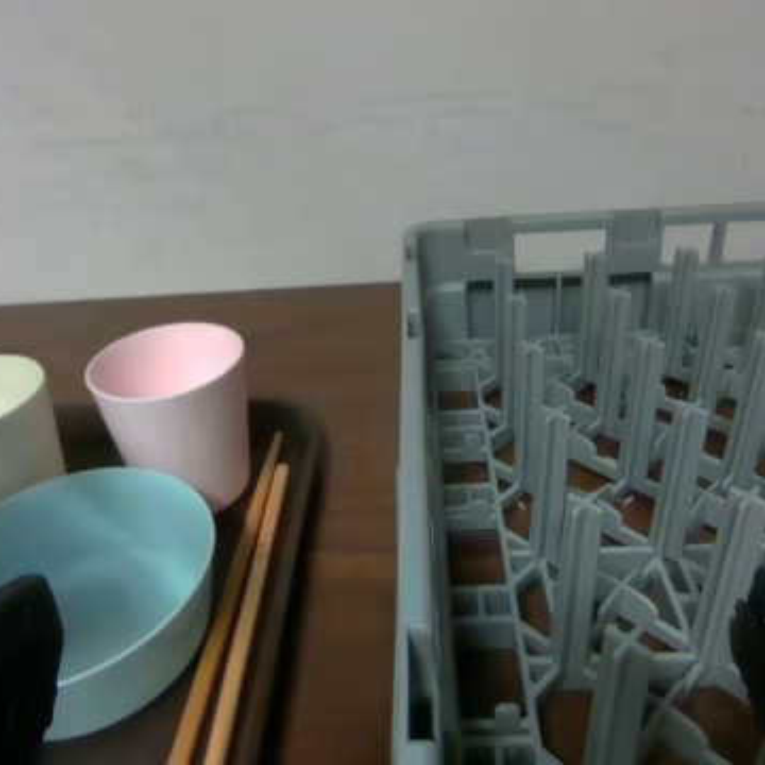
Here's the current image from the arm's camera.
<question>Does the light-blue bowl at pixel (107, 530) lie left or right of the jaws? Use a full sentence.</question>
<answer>With respect to the fingers, the light-blue bowl is located on the left.</answer>
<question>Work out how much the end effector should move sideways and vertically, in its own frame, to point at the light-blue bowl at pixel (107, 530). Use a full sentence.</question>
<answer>The alignment correction needed for the light-blue bowl at pixel (107, 530) in gripper coordinates is 13.7 cm left and 13.4 cm down.</answer>
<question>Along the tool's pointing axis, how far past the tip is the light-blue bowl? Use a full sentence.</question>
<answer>The forward distance from the fingertips along the gripper's axis to the light-blue bowl is 20.1 cm.</answer>
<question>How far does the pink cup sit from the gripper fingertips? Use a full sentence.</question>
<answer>The pink cup sits 30.8 cm from the gripper's fingertips.</answer>
